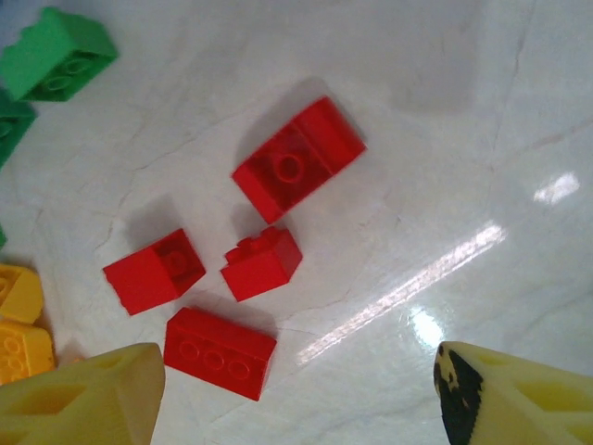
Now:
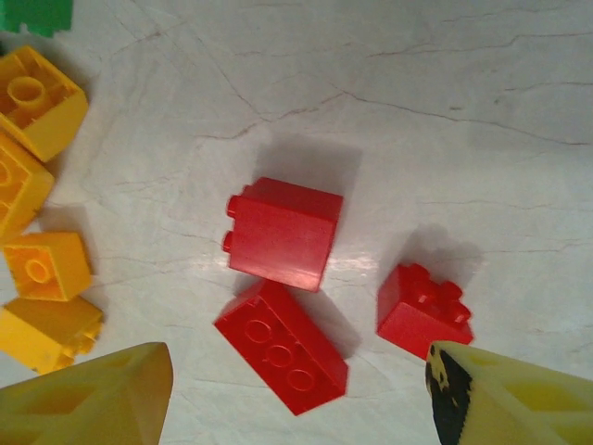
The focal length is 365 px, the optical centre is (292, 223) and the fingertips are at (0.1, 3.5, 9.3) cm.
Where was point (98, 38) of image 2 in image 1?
[20, 234]
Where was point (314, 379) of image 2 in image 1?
[246, 364]
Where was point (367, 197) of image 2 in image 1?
[193, 217]
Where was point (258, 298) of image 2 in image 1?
[176, 327]
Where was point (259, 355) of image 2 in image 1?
[203, 368]
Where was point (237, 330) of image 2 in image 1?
[178, 358]
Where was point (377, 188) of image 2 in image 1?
[193, 208]
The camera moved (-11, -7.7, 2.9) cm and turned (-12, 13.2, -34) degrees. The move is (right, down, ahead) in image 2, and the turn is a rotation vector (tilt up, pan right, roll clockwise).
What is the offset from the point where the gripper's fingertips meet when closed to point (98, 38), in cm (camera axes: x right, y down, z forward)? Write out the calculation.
In image 1: (20, 234)
Lens distortion: small
Without the rotation = (20, 234) rotated by (12, -13.2, 34) degrees = (-81, -81)
Disparity in x = -81 − 98 = -179 px
Pixels from centre = -81 − 292 = -373 px
Depth = (focal length × move right − pixels from centre × move ahead) ÷ disparity = (365 × (-11) − (-373) × 2.9) ÷ (-179) = (-4015 − (-1081.7)) ÷ (-179) = -2933.3 ÷ (-179) = 16.4 cm
Right of the camera = (x − centre x) × depth ÷ focal length = (98 − 292) × 16.4 ÷ 365 = -8.7 cm
Down from the camera = (y − centre y) × depth ÷ focal length = (38 − 223) × 16.4 ÷ 365 = -8.3 cm
From the fingertips = (right, down, depth) − fingertips = (-8.7, -8.3, 16.4) − (0.1, 3.5, 9.3) = (-8.8, -11.8, 7.1) cm
If I closed now, would that point be between the fingertips? no
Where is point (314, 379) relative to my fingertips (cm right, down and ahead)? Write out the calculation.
In image 1: (246, 364)
Lens distortion: small
Without the rotation = (246, 364) rotated by (12, -13.2, 34) degrees = (112, 218)
Disparity in x = 112 − 314 = -202 px
Pixels from centre = 112 − 292 = -180 px
Depth = (focal length × move right − pixels from centre × move ahead) ÷ disparity = (365 × (-11) − (-180) × 2.9) ÷ (-202) = (-4015 − (-522)) ÷ (-202) = -3493 ÷ (-202) = 17.3 cm
Right of the camera = (x − centre x) × depth ÷ focal length = (314 − 292) × 17.3 ÷ 365 = 1.0 cm
Down from the camera = (y − centre y) × depth ÷ focal length = (379 − 223) × 17.3 ÷ 365 = 7.4 cm
From the fingertips = (right, down, depth) − fingertips = (1.0, 7.4, 17.3) − (0.1, 3.5, 9.3) = (0.9, 3.9, 8.0) cm
If I closed now, would that point be between the fingertips? no
